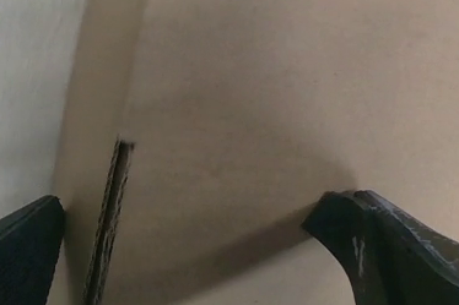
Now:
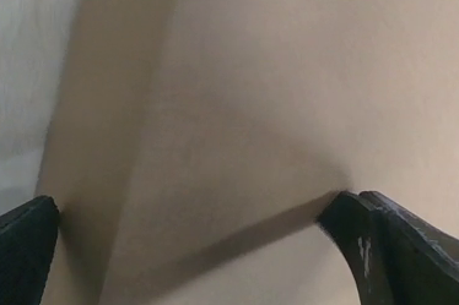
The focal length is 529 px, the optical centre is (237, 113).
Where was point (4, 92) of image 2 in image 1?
[43, 77]
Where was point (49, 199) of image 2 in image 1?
on the gripper
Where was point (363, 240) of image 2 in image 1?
moved
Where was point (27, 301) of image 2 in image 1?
on the gripper
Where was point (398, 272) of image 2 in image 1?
on the gripper
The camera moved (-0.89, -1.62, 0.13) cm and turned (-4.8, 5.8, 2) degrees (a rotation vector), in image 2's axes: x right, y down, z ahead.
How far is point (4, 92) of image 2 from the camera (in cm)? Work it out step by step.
Same point in image 1: (43, 77)
Lens distortion: small
Corrected for the turn = (43, 77) rotated by (4.8, -5.8, -2) degrees = (-24, 38)
Disparity in y = 38 - 92 = -54 px
Pixels from centre = 38 - 113 = -75 px
Depth = (focal length * move down - pixels from centre * move ahead) / disparity = (529 * (-1.62) - (-75) * 0.13) / (-54) = (-856.98 - (-9.75)) / (-54) = -847.23 / (-54) = 15.7 cm
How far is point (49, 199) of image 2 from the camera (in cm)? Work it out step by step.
Same point in image 1: it moves with the camera, so can't triangulate
Depth by eye ~ 14.9 cm
